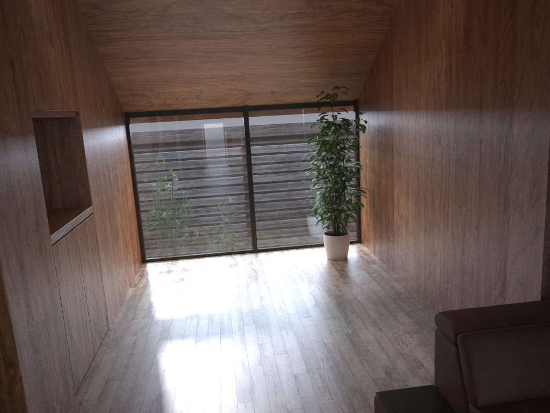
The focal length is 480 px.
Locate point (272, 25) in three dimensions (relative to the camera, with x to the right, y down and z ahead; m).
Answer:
(-0.09, -1.46, 3.80)

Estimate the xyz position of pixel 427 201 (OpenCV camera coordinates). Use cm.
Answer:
(106, -6, 348)

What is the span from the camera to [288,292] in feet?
13.1

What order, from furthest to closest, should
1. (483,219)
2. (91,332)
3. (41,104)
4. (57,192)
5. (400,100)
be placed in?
(400,100)
(57,192)
(91,332)
(483,219)
(41,104)

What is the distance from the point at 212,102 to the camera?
15.5 ft

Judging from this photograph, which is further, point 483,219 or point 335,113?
point 335,113

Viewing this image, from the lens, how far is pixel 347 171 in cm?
447

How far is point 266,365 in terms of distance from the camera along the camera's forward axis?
9.36 feet

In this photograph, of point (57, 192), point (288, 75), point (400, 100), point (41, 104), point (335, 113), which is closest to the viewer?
point (41, 104)

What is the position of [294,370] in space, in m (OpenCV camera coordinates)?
(0.07, 0.94, 2.78)

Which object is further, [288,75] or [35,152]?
[288,75]

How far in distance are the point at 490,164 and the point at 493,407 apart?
1.32m

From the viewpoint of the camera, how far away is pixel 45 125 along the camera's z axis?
3161 millimetres

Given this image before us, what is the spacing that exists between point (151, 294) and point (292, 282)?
1.23 meters

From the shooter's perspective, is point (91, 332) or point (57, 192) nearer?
point (91, 332)

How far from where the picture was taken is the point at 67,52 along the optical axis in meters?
3.03

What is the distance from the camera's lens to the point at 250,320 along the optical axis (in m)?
3.48

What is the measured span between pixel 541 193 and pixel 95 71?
126 inches

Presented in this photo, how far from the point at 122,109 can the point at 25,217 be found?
269 centimetres

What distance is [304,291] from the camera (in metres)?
3.99

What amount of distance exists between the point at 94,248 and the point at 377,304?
2.10 metres

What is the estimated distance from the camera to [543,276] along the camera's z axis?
2270 millimetres

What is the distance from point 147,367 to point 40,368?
0.78 m
